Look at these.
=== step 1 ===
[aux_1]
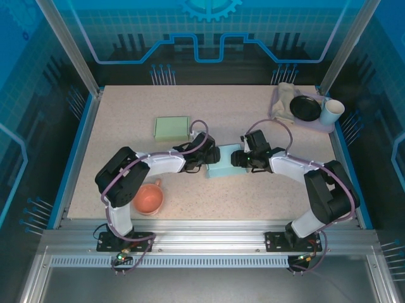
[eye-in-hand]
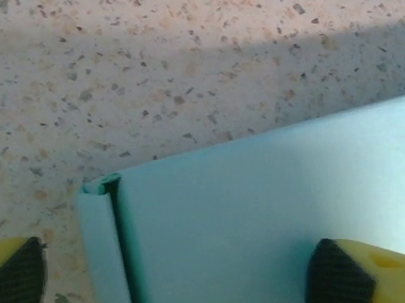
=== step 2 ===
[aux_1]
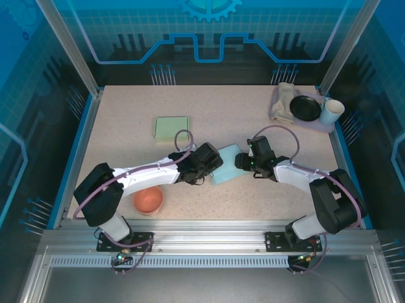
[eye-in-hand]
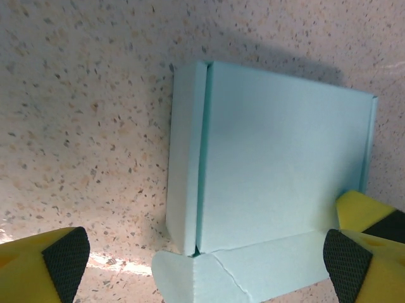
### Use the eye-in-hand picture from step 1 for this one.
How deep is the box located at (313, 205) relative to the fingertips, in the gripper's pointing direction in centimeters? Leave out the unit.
0.7

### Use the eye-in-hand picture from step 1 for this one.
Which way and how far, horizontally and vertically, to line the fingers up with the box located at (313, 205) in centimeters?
right: 3.0, up: 1.0

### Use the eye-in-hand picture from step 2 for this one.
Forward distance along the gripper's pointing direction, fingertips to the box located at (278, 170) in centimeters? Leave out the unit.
6.4

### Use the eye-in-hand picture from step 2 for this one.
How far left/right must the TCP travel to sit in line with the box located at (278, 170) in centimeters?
right: 4.5

